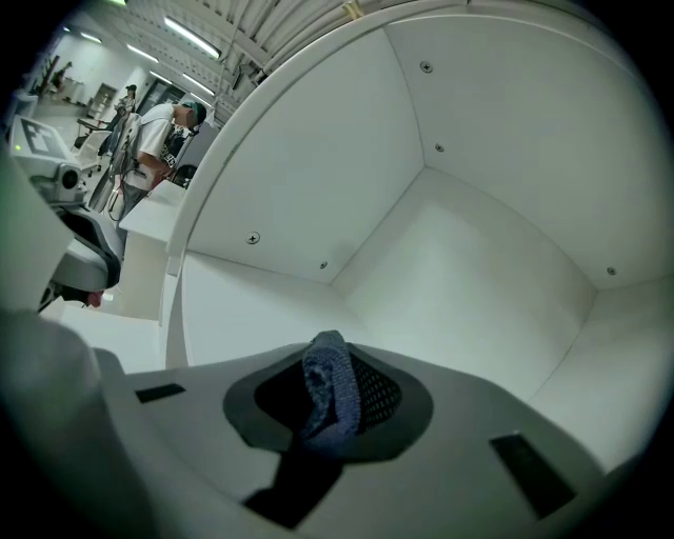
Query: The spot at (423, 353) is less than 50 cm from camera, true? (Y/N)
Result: Y
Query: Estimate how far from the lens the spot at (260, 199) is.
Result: About 13.4 cm.
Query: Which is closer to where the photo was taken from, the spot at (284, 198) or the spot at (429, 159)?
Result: The spot at (284, 198), by the look of it.
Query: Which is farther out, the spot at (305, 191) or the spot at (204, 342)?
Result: That's the spot at (305, 191).
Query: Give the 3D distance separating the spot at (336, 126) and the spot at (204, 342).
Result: Best guess: 21.2 cm.
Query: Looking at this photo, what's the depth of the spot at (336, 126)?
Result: It's 12.8 cm away.
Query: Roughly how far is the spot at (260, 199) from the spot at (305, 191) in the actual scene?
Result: Roughly 4.9 cm.
